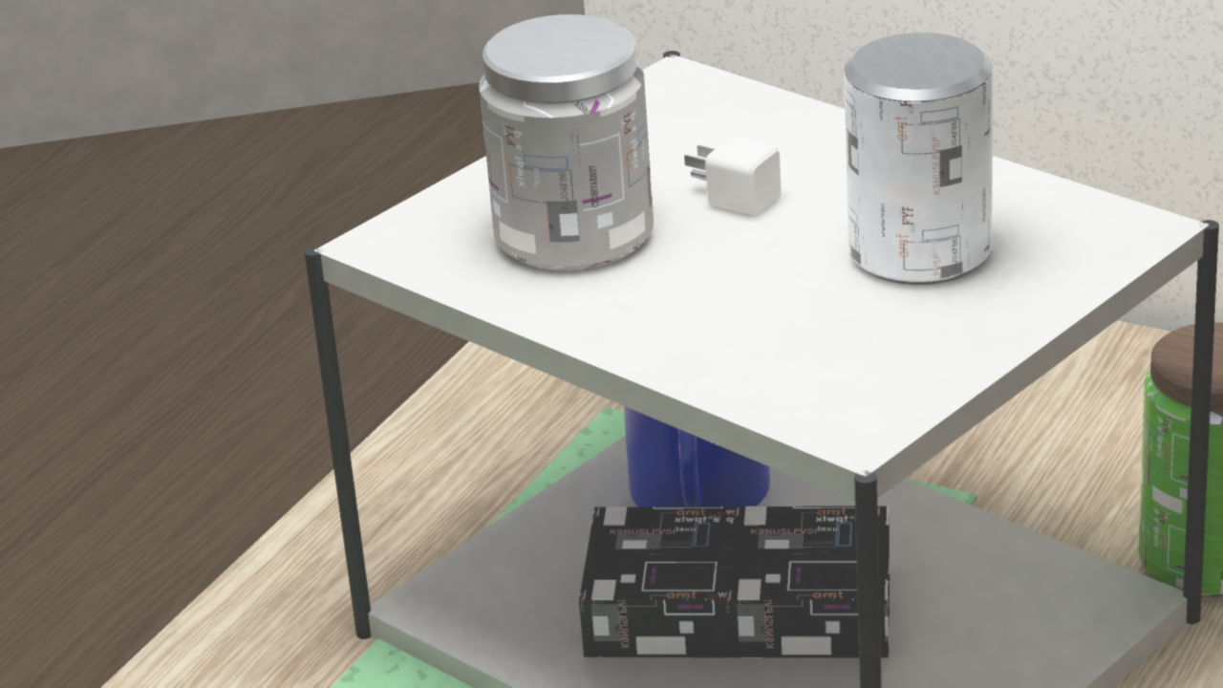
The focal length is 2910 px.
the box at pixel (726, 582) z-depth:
1.61 metres.
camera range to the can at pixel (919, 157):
1.44 metres.
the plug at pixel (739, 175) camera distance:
1.54 metres.
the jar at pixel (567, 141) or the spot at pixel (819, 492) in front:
The jar at pixel (567, 141).
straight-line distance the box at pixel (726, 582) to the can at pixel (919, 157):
0.29 metres.
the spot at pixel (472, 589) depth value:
1.69 metres.
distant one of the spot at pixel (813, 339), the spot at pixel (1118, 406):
The spot at pixel (1118, 406).
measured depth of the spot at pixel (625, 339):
1.45 metres.
